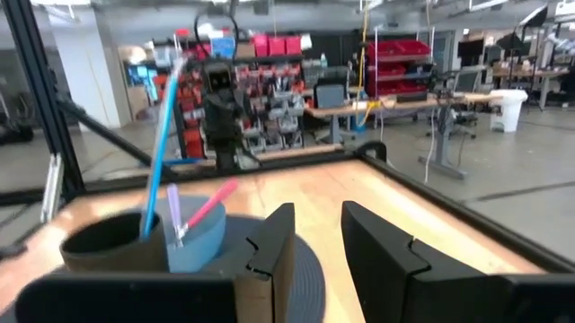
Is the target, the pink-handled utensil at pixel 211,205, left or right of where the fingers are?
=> left
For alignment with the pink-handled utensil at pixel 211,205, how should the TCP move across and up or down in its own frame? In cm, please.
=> left by 12.6 centimeters, then down by 15.6 centimeters
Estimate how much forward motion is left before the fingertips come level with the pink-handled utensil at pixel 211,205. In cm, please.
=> 28.7 centimeters
